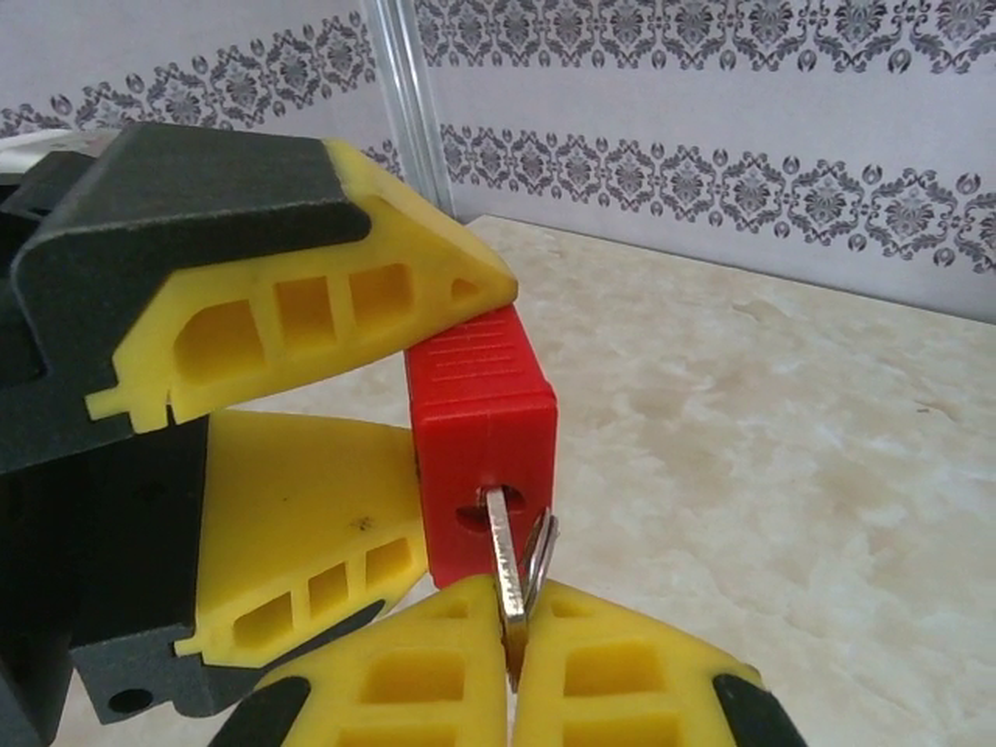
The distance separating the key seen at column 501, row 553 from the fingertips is 1.4 cm.
